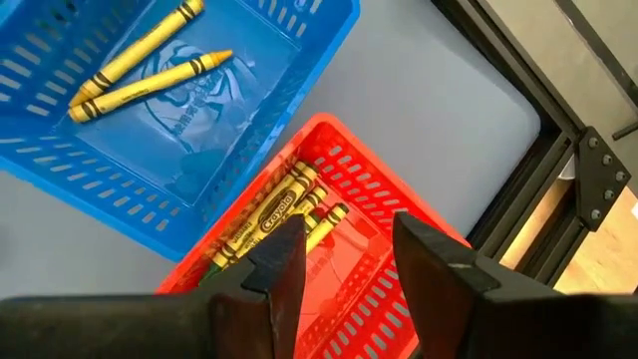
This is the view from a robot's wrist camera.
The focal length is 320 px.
The approach-axis offset between the TCP and the blue tray located at (154, 166) is 3.1 inches.
The red tray located at (355, 323) is positioned to the gripper's right.
Aligning the TCP with the blue tray located at (154, 166) requires a shift to the left.
The forward distance from the fingertips along the approach axis to the red tray located at (355, 323) is 2.3 inches.
Going by the hand-eye camera, the hand must shift toward the red tray located at (355, 323) down.
